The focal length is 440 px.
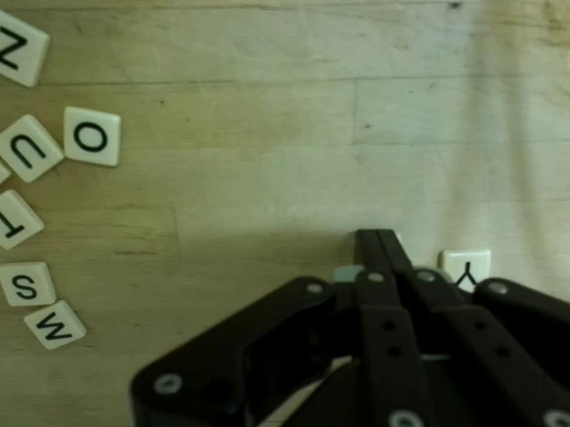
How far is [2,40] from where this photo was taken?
0.144 meters

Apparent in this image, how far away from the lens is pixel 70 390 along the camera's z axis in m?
0.206

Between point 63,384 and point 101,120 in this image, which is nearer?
point 101,120

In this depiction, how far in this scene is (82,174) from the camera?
166 millimetres

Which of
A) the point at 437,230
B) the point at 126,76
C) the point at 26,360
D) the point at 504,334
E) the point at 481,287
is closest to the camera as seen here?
the point at 504,334

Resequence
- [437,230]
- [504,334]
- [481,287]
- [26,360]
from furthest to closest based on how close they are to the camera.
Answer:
1. [26,360]
2. [437,230]
3. [481,287]
4. [504,334]

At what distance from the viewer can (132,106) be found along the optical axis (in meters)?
0.156

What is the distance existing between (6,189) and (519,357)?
17.7 cm

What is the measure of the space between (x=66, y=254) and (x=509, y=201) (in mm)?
177

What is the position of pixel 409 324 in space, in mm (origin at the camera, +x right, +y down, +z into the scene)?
(28, 25, 97)

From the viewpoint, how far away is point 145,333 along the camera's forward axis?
0.633 ft

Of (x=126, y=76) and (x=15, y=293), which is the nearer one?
(x=126, y=76)

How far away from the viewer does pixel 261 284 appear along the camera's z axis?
0.600ft

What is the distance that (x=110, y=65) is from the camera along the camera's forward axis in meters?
0.151

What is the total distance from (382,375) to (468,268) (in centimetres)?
11.4

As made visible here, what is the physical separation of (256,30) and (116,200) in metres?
0.082

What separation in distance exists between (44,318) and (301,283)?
5.00 inches

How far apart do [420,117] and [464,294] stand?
0.216ft

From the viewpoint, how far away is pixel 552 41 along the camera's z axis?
145mm

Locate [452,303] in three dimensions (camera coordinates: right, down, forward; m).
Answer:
(0.042, 0.023, 0.108)

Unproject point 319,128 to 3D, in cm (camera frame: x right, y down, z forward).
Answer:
(1.2, -3.1, 15.8)

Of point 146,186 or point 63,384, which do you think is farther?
point 63,384

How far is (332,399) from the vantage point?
0.084m
